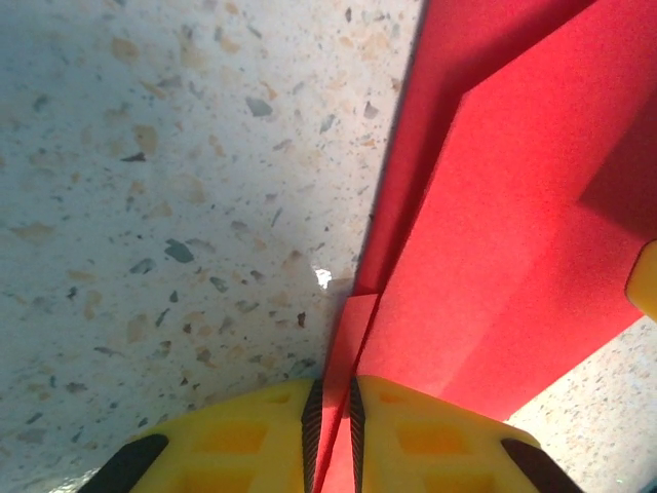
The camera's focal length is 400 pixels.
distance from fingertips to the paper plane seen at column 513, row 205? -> 64 mm
